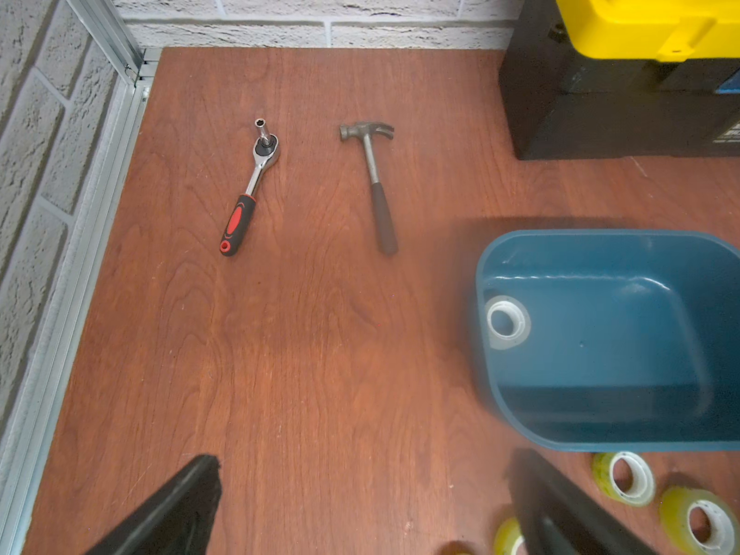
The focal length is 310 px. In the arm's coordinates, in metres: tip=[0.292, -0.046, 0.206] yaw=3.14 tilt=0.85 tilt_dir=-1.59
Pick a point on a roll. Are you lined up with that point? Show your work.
Roll: at (638, 496)
Going straight down, the gripper lands at: (364, 433)
Offset right in the image: about 0.225 m
Offset up in the image: about -0.045 m
Image right, in the arm's axes = (cos(yaw), sin(yaw)) = (cos(3.14), sin(3.14)) = (-1.000, 0.002)
Image up, in the arm's axes = (-sin(yaw), cos(yaw)) = (-0.002, -1.000)
Move = offset right * image right + offset up * image up = 0.225 * (-1.000, 0.002) + (-0.045) * (-0.002, -1.000) = (-0.225, 0.045) m
Target = tip + move = (0.292, -0.046) + (-0.225, 0.045) = (0.067, -0.001) m
Length of the move = sqrt((-0.225)^2 + 0.045^2) = 0.229 m
Lined up (within 0.02 m)? 0.229 >= 0.02, so no
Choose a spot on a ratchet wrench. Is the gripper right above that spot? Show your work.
Ratchet wrench: at (268, 143)
Going straight down, the gripper lands at: (364, 433)
Offset right in the image: about -0.114 m
Offset up in the image: about 0.296 m
Image right, in the arm's axes = (cos(yaw), sin(yaw)) = (cos(3.14), sin(3.14)) = (-1.000, 0.002)
Image up, in the arm's axes = (-sin(yaw), cos(yaw)) = (-0.002, -1.000)
Move = offset right * image right + offset up * image up = -0.114 * (-1.000, 0.002) + 0.296 * (-0.002, -1.000) = (0.113, -0.296) m
Target = tip + move = (0.292, -0.046) + (0.113, -0.296) = (0.405, -0.342) m
Length of the move = sqrt(0.113^2 + (-0.296)^2) = 0.317 m
Lined up (within 0.02 m)? 0.317 >= 0.02, so no
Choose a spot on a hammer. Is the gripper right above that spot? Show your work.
Hammer: at (360, 130)
Going straight down, the gripper lands at: (364, 433)
Offset right in the image: about -0.005 m
Offset up in the image: about 0.317 m
Image right, in the arm's axes = (cos(yaw), sin(yaw)) = (cos(3.14), sin(3.14)) = (-1.000, 0.002)
Image up, in the arm's axes = (-sin(yaw), cos(yaw)) = (-0.002, -1.000)
Move = offset right * image right + offset up * image up = -0.005 * (-1.000, 0.002) + 0.317 * (-0.002, -1.000) = (0.004, -0.317) m
Target = tip + move = (0.292, -0.046) + (0.004, -0.317) = (0.296, -0.363) m
Length of the move = sqrt(0.004^2 + (-0.317)^2) = 0.317 m
Lined up (within 0.02 m)? 0.317 >= 0.02, so no
